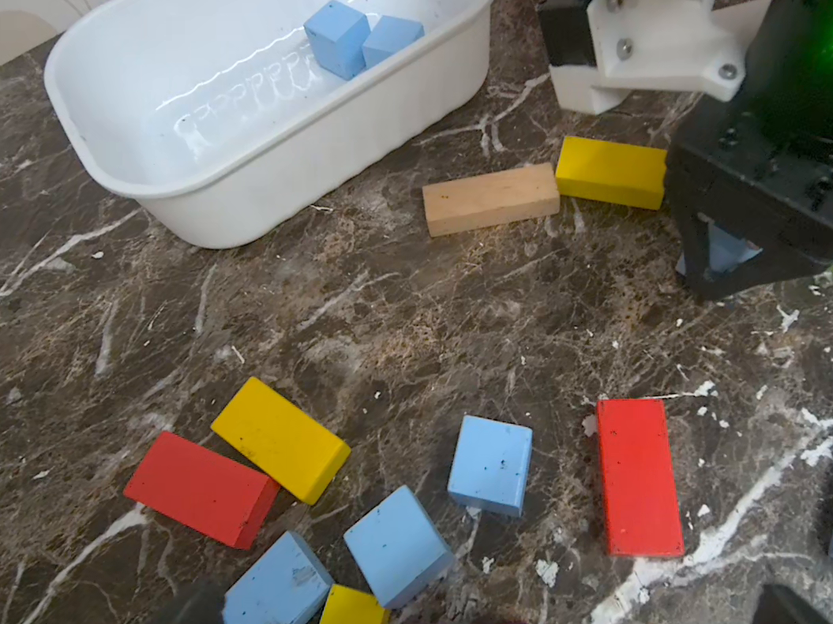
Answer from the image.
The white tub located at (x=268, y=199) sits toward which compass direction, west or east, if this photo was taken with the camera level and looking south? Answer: east
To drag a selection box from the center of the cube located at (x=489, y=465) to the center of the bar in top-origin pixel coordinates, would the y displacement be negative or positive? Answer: positive
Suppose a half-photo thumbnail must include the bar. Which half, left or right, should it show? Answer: left
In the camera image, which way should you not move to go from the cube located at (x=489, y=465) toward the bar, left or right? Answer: right
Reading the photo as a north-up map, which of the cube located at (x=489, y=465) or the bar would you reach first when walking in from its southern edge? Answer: the bar
